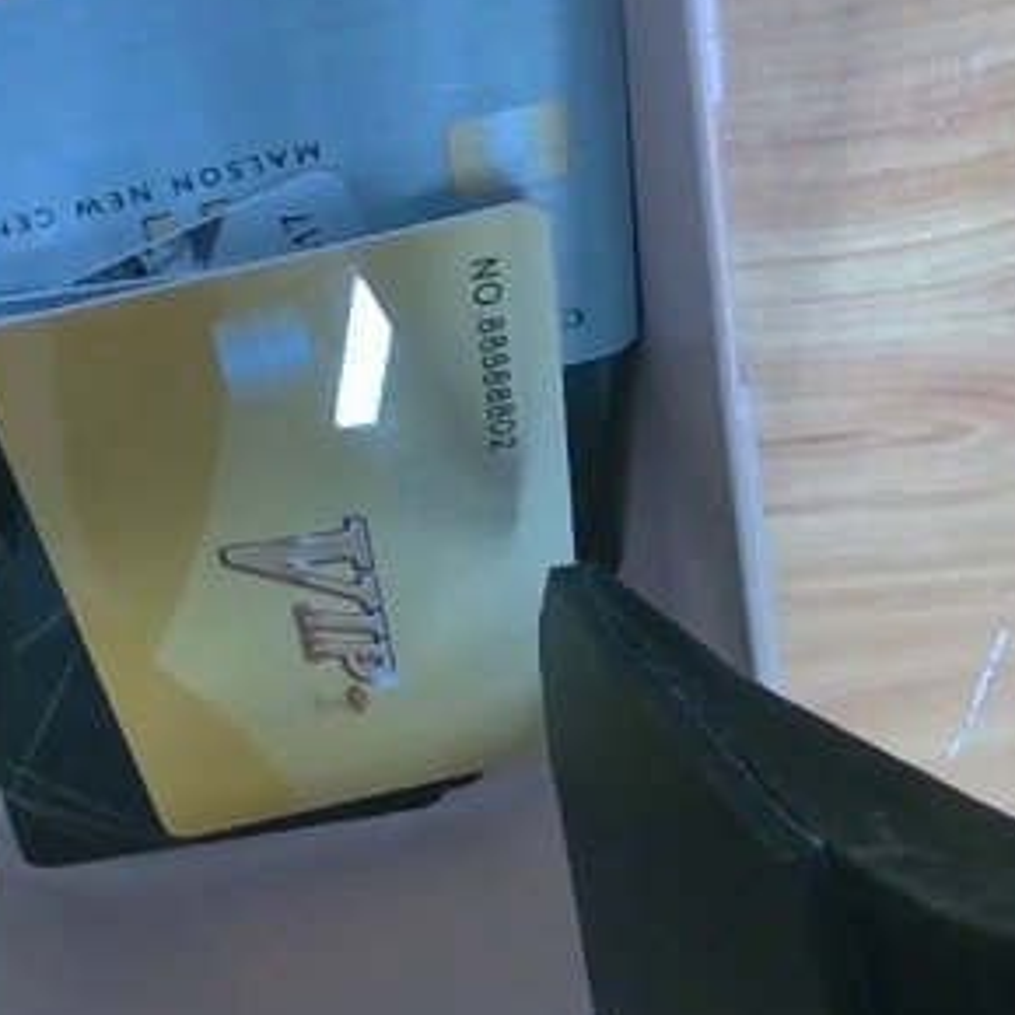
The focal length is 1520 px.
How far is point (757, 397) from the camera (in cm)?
17.9
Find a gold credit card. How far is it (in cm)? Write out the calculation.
Location: (285, 425)
Opposite edges: (63, 590), (564, 471)
Size in pixels = sqrt((564 - 63)**2 + (590 - 471)**2) = 515 px
Physical size ~ 5.4 cm
Distance from the camera = focal length * physical size / size in pixels = 1520 * 5.4 / 515 = 15.9 cm
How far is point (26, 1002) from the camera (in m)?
0.18
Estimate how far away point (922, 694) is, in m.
0.20
